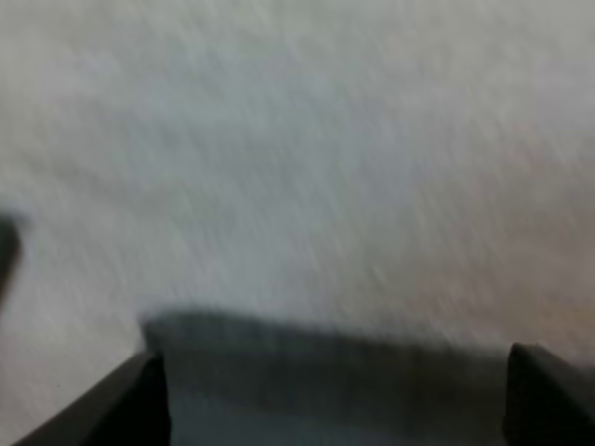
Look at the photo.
the spot at pixel 489,330 range from camera: 11.3 inches
the spot at pixel 395,275 → the spot at pixel 193,398 length: 5.1 inches
depth at the spot at pixel 395,275: 12.0 inches
